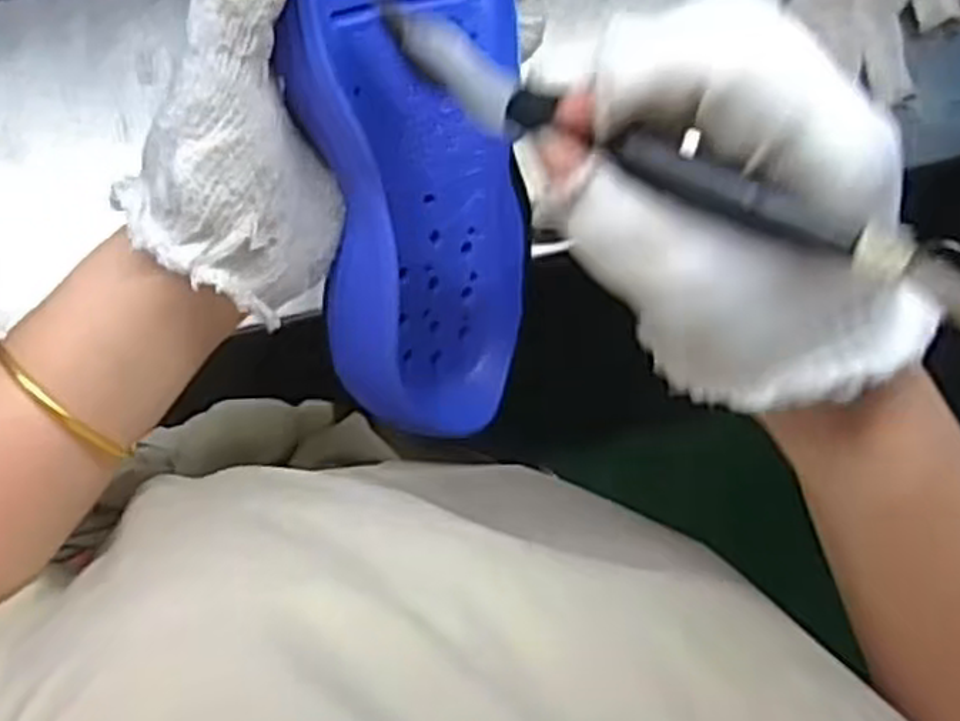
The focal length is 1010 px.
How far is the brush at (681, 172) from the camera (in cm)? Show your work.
Opposite edges: (380, 19), (921, 273)
Physical size parallel to the image plane: about 16.8 cm
Size in the image = sqrt((921 - 380)^2 + (273 - 19)^2) = 598 px
Distance from the camera = focal length * physical size / size in the image = 1010 * 16.8 / 598 = 28.4 cm
